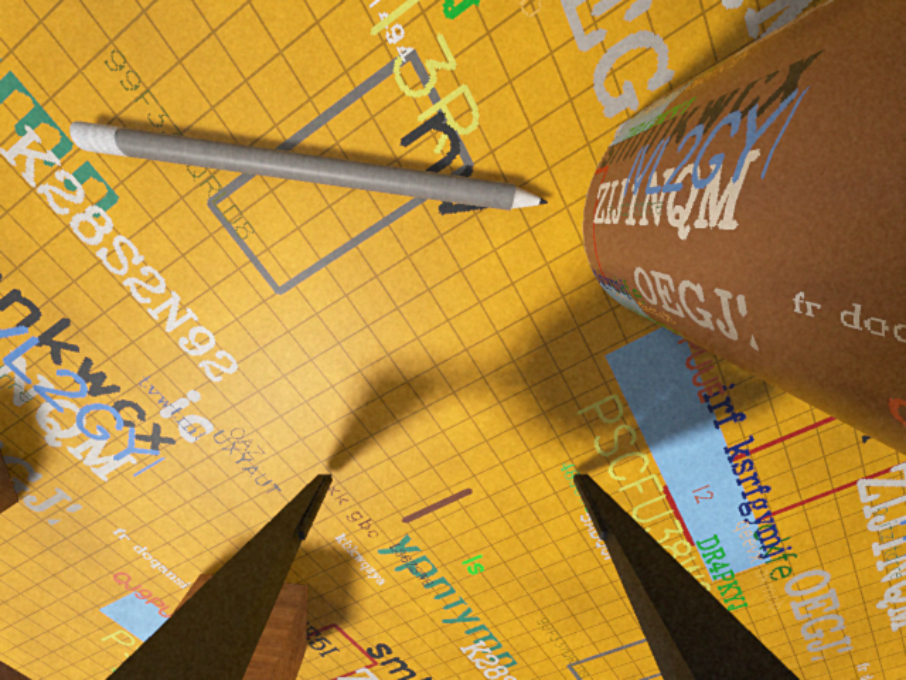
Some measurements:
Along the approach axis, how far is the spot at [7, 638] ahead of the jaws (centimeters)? about 0.6 cm
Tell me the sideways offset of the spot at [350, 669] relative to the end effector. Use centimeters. left by 6.2 cm
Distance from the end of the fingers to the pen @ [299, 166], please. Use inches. about 5.3 in
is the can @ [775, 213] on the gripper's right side yes
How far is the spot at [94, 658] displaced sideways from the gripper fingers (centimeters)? left by 21.5 cm
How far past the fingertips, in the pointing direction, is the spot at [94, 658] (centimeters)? about 0.6 cm
